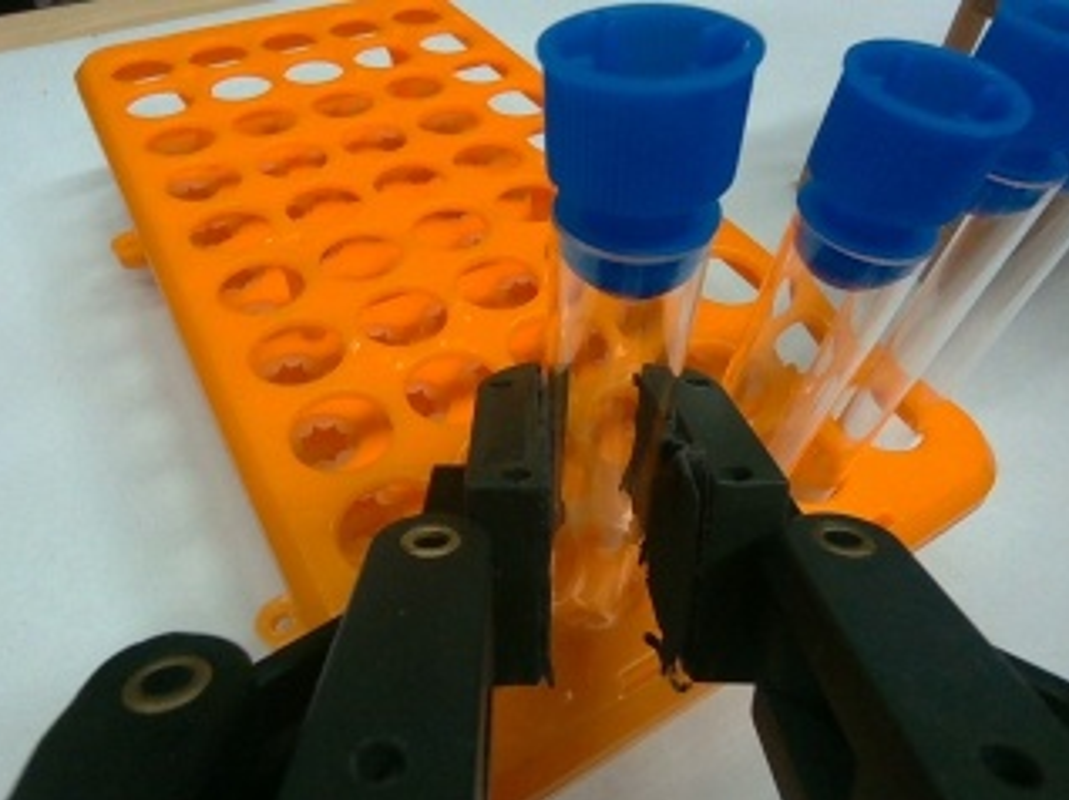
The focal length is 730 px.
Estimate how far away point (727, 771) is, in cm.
14.1
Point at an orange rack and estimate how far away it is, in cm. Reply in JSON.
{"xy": [324, 142], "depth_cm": 19.4}
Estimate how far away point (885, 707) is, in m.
0.051
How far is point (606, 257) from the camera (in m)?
0.060
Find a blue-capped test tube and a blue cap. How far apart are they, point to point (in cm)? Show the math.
Blue-capped test tube: pixel (647, 226), depth ≈ 5.7 cm
Blue cap: pixel (926, 109), depth ≈ 6.1 cm
Difference across the image ≈ 2.6 cm
Depth difference = 6.1 - 5.7 = 0.4 cm
Total distance = √(difference across the image² + depth difference²) = √(2.6² + 0.4²) = 2.6 cm
